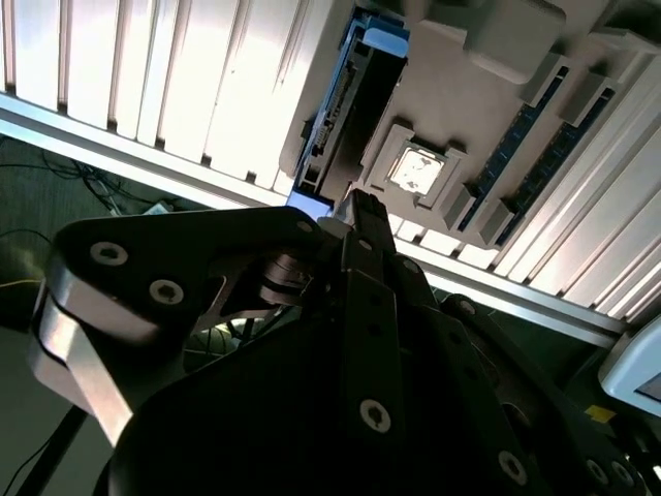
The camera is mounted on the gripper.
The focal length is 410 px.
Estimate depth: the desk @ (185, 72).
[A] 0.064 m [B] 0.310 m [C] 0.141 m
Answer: B
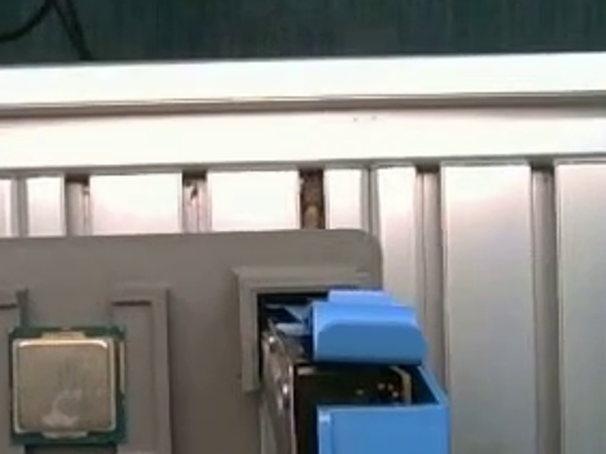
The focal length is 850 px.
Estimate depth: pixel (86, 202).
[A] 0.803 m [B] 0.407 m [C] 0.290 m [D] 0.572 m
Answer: C
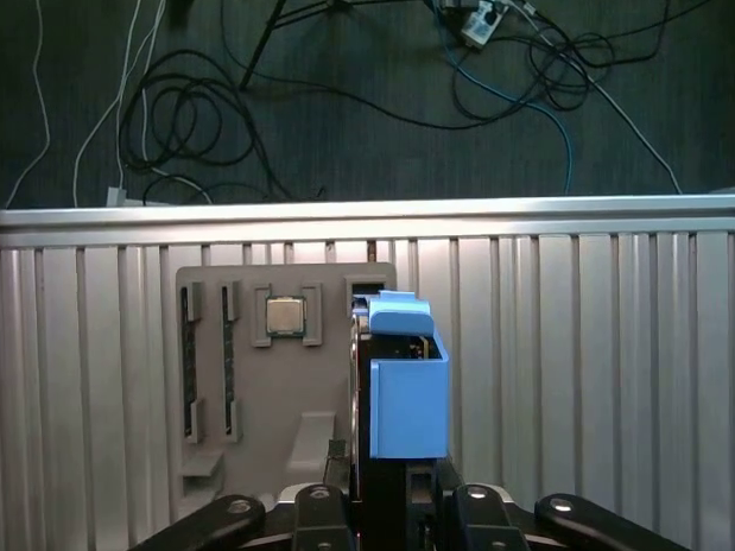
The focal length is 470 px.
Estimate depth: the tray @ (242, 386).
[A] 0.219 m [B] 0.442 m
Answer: B
